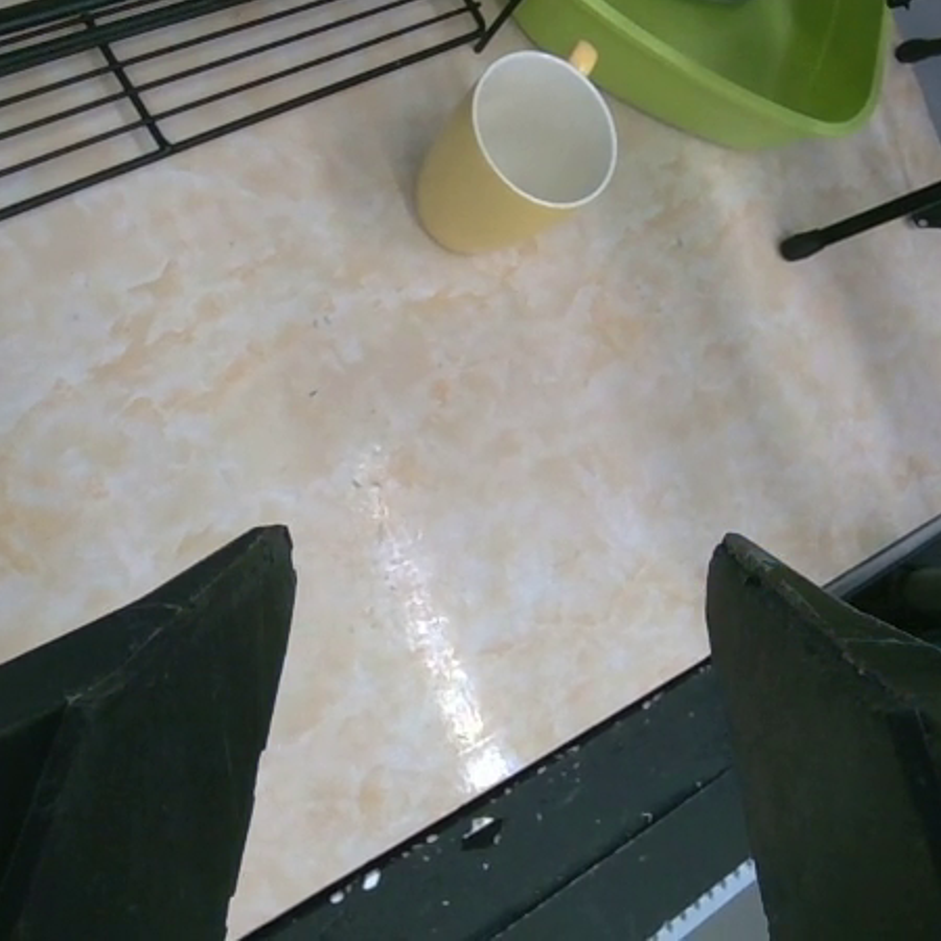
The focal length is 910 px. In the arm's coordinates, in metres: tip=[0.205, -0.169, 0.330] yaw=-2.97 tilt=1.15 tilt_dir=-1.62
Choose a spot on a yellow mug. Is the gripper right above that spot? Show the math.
Yellow mug: pixel (530, 141)
Spot straight below the gripper: (196, 615)
Offset right in the picture ~ 0.146 m
Offset up in the picture ~ 0.252 m
Picture right, in the arm's axes = (cos(yaw), sin(yaw)) = (cos(-2.97), sin(-2.97)) = (-0.985, -0.171)
Picture up, in the arm's axes = (-sin(yaw), cos(yaw)) = (0.171, -0.985)
Move = offset right * picture right + offset up * picture up = 0.146 * (-0.985, -0.171) + 0.252 * (0.171, -0.985) = (-0.101, -0.273) m
New position = tip + move = (0.205, -0.169) + (-0.101, -0.273) = (0.104, -0.442) m
Length of the move = sqrt((-0.101)**2 + (-0.273)**2) = 0.291 m
Lined up (within 0.02 m)? 0.291 >= 0.02, so no
